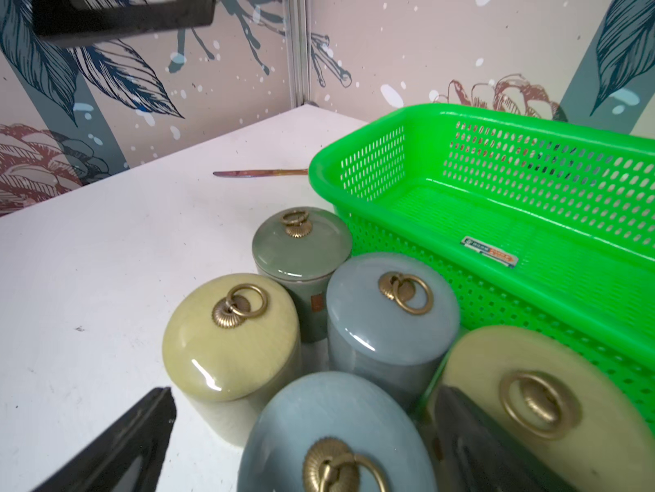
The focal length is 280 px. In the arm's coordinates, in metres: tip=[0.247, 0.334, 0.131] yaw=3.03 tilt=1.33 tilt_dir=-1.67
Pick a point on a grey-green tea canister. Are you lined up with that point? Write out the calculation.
Grey-green tea canister: pixel (302, 243)
Going straight down, the gripper lands at: (305, 433)
Offset right in the image ~ -0.002 m
Offset up in the image ~ 0.114 m
Image right, in the arm's axes = (cos(yaw), sin(yaw)) = (cos(3.03), sin(3.03)) = (-0.994, 0.111)
Image up, in the arm's axes = (-sin(yaw), cos(yaw)) = (-0.111, -0.994)
Move = offset right * image right + offset up * image up = -0.002 * (-0.994, 0.111) + 0.114 * (-0.111, -0.994) = (-0.011, -0.114) m
New position = tip + move = (0.247, 0.334) + (-0.011, -0.114) = (0.236, 0.220) m
Distance to move = sqrt((-0.011)**2 + (-0.114)**2) = 0.115 m
Lined up (within 0.02 m)? 0.115 >= 0.02, so no
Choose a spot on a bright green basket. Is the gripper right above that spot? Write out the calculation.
Bright green basket: pixel (575, 197)
Going straight down, the gripper lands at: (305, 433)
Offset right in the image ~ 0.302 m
Offset up in the image ~ 0.229 m
Image right, in the arm's axes = (cos(yaw), sin(yaw)) = (cos(3.03), sin(3.03)) = (-0.994, 0.111)
Image up, in the arm's axes = (-sin(yaw), cos(yaw)) = (-0.111, -0.994)
Move = offset right * image right + offset up * image up = 0.302 * (-0.994, 0.111) + 0.229 * (-0.111, -0.994) = (-0.326, -0.194) m
New position = tip + move = (0.247, 0.334) + (-0.326, -0.194) = (-0.079, 0.140) m
Distance to move = sqrt((-0.326)**2 + (-0.194)**2) = 0.379 m
Lined up (within 0.02 m)? 0.379 >= 0.02, so no
